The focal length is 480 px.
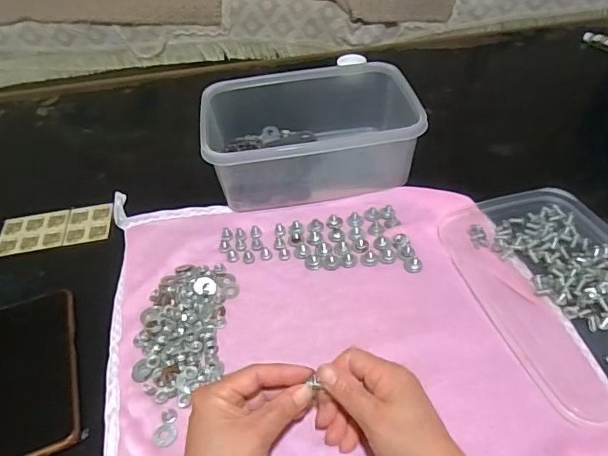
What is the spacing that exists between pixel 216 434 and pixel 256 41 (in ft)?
3.461

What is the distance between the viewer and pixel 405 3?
1.174m

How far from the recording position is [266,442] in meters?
0.327

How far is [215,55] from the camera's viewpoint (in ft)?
3.978

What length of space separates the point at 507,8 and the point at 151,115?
0.952m

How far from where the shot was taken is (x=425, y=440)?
12.34 inches

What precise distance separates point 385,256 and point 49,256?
1.201ft

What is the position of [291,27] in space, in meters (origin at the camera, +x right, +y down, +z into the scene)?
(-0.031, -0.494, 1.179)

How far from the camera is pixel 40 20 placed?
3.686 ft

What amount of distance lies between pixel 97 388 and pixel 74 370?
31 mm

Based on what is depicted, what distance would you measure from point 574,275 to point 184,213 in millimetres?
410

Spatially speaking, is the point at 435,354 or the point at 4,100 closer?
the point at 435,354

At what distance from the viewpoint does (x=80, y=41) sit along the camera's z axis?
3.764 ft

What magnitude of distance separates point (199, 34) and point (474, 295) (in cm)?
99.3

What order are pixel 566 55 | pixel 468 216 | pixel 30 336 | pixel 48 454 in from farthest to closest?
1. pixel 566 55
2. pixel 468 216
3. pixel 30 336
4. pixel 48 454

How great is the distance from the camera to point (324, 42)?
1.207m

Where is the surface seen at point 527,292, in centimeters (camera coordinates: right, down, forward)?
(20.8, 6.0, 44.8)

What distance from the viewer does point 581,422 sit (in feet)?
1.198

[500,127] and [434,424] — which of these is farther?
[500,127]

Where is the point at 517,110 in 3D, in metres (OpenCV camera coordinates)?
(0.347, -0.192, 0.779)

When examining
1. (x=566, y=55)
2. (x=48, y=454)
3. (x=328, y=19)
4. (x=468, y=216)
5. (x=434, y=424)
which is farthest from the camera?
(x=328, y=19)

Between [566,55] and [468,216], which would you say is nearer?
[468,216]

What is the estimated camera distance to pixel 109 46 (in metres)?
1.165
